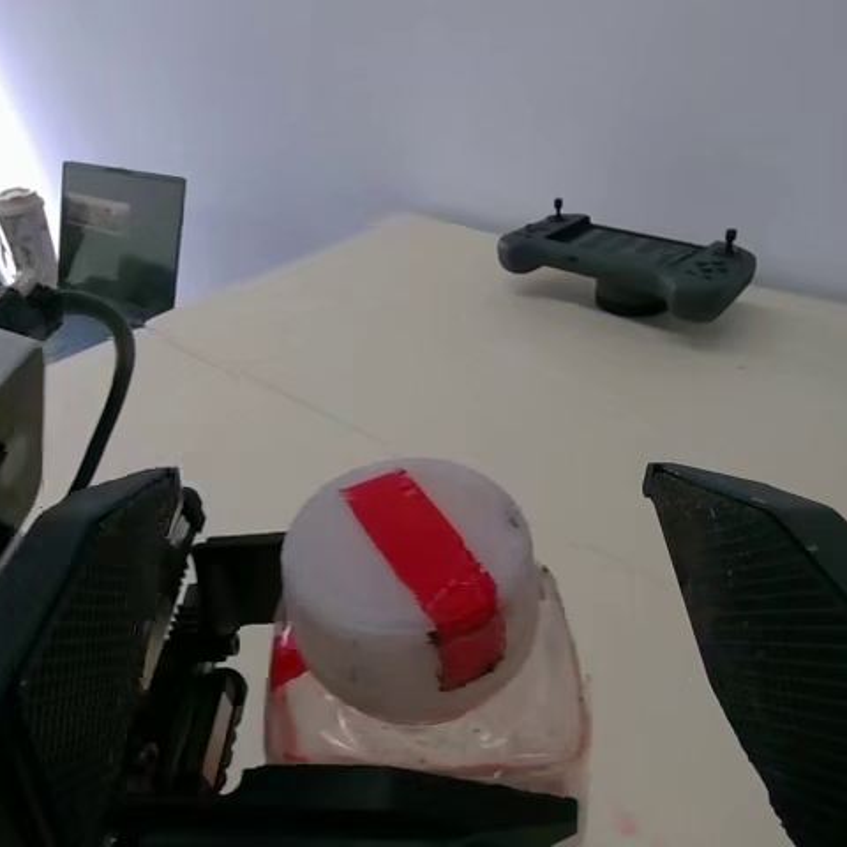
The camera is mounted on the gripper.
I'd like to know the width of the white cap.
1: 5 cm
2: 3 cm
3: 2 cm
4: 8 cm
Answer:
2
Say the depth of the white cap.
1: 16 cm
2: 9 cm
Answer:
2
